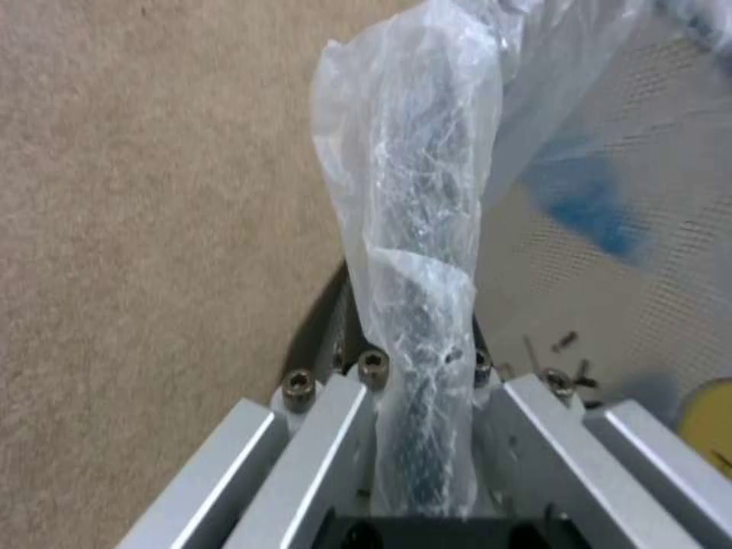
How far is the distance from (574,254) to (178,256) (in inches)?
12.42

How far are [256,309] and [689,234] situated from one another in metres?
0.304

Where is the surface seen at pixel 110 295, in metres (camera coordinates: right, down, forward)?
(-0.220, 0.010, 0.315)

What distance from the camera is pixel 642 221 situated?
0.642 ft

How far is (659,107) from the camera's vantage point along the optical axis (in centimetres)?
16.9

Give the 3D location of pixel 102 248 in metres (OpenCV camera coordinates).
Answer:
(-0.232, -0.021, 0.322)

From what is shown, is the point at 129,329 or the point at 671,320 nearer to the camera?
the point at 671,320

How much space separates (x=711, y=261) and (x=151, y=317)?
0.379 metres

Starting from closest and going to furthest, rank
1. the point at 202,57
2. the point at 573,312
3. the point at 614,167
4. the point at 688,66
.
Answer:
the point at 688,66, the point at 614,167, the point at 573,312, the point at 202,57

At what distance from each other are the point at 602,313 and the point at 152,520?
0.240 metres

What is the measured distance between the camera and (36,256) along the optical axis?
309 mm

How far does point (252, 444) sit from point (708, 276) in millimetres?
219

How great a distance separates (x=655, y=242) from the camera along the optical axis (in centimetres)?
19.5

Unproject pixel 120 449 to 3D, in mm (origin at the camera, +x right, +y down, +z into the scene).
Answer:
(-195, 100, 291)

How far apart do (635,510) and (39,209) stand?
42.3cm

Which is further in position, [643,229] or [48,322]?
[48,322]

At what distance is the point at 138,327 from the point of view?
31.4 centimetres

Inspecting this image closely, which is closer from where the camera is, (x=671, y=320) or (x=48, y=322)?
(x=671, y=320)

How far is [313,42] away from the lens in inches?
16.46

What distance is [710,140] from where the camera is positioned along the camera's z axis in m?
0.164

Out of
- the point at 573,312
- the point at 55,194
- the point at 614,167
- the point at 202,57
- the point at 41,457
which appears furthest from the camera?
the point at 202,57

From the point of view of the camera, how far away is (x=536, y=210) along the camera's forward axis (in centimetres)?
23.2

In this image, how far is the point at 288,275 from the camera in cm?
35.1
